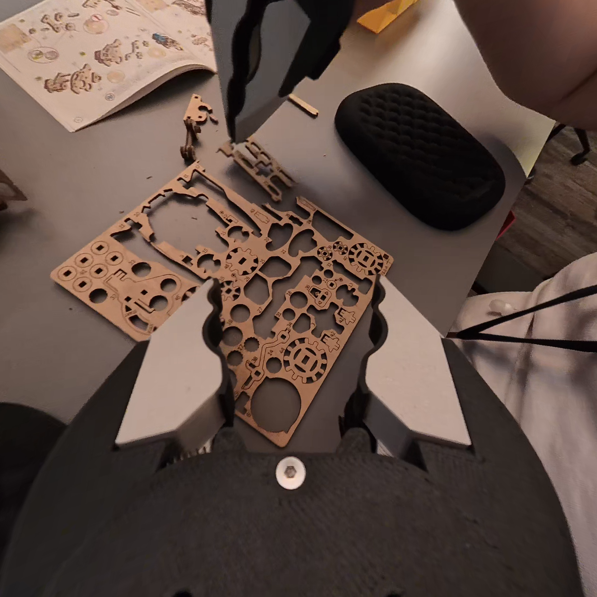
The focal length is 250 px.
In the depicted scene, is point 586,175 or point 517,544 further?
point 586,175

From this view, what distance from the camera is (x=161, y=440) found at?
0.198 feet

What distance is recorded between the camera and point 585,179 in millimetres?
1571

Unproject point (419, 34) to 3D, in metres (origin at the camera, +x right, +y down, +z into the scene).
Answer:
(0.180, -0.394, 0.373)

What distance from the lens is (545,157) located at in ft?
5.193

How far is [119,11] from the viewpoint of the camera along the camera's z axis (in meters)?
0.245

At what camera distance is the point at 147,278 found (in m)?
0.169

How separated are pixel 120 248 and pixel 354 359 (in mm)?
179

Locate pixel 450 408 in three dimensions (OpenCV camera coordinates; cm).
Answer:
(4.0, 2.9, 6.6)

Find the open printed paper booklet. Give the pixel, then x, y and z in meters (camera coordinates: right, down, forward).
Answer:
(97, 55), at (-0.181, -0.219, 0.226)

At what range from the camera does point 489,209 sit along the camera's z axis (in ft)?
0.803

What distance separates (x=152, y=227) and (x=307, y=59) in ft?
0.486

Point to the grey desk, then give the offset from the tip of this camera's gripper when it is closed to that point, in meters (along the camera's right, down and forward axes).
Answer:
(80, 181), offset (-0.164, -0.075, 0.037)

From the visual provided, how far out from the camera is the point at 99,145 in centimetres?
20.4

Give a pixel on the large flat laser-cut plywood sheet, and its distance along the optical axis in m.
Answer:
[206,268], 0.183 m

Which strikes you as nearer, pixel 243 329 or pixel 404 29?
pixel 243 329

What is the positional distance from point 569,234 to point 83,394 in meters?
2.059

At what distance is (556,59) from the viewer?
22.0 cm

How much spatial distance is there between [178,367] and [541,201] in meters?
2.043

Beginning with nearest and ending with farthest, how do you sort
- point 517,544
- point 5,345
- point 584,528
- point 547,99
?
point 517,544
point 584,528
point 5,345
point 547,99
